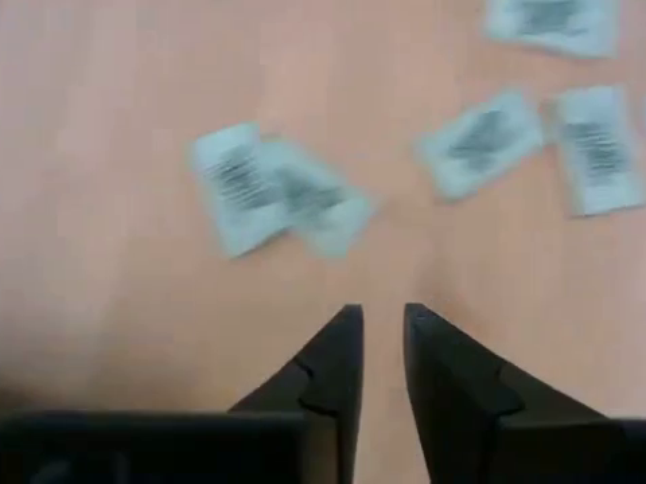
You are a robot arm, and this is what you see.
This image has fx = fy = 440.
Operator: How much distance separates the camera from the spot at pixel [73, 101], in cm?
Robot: 21.6 centimeters
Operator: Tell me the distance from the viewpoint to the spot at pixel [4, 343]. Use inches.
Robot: 8.1 inches
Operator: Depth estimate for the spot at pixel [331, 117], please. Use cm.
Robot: 21.7 centimeters
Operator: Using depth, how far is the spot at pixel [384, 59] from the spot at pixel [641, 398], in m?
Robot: 0.209 meters
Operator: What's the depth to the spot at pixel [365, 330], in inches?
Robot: 8.2 inches
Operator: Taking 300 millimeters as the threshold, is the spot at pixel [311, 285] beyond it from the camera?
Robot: nope
